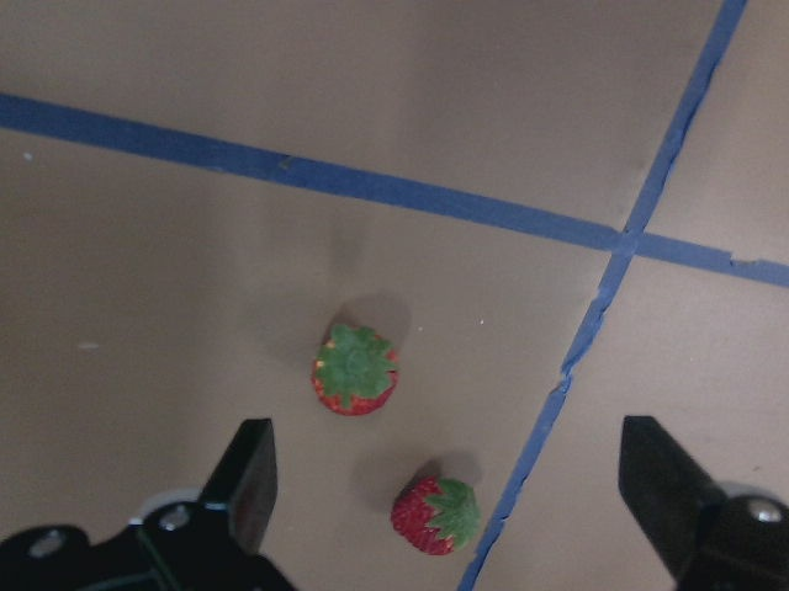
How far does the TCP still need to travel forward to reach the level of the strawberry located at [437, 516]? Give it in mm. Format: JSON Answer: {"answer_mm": 66}
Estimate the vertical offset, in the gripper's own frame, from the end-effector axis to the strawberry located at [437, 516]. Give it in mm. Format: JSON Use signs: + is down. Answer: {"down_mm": 69}
